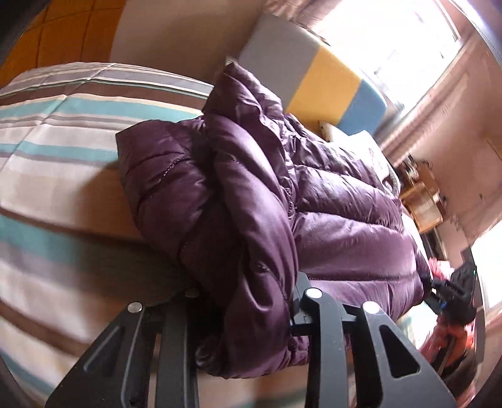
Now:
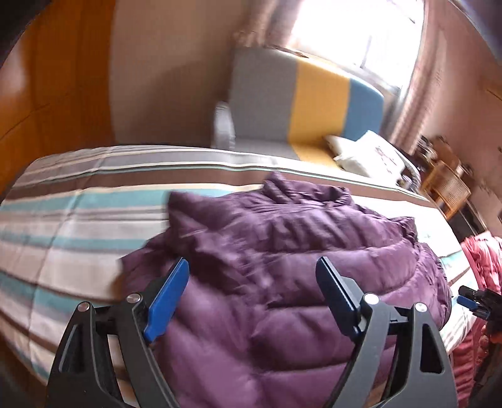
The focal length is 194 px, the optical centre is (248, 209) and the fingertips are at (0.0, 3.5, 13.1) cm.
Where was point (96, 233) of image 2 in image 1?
[73, 141]
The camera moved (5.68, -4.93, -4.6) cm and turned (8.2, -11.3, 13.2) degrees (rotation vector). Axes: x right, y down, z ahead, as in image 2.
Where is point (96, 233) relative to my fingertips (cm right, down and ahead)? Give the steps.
Same point in image 1: (73, 141)
Lens distortion: too large to triangulate
Depth by eye: about 23.0 cm
Right of the camera: about -23.7 cm
Down from the camera: about 3.8 cm
From the fingertips = (right, down, depth) - fingertips = (-23.7, 3.8, 23.0) - (0.0, 3.5, 13.1) = (-23.7, 0.3, 9.9) cm
Between the fingers? no
